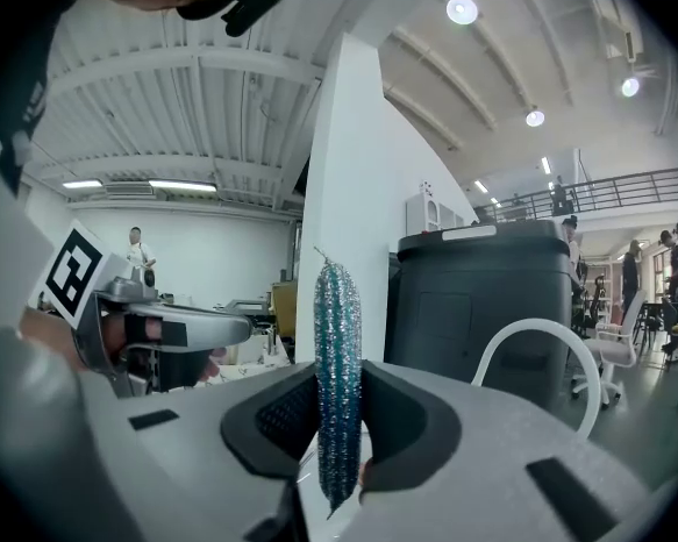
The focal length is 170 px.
Please determine how far apart the point at (391, 371) and the upright teal glittery scrubbing sponge located at (339, 333) are.
0.04 meters.
Which would the camera see as farther away: the point at (202, 240) or the upright teal glittery scrubbing sponge located at (339, 333)?
The point at (202, 240).
Find the distance between the point at (472, 346) and the point at (283, 261).
4.11 meters.
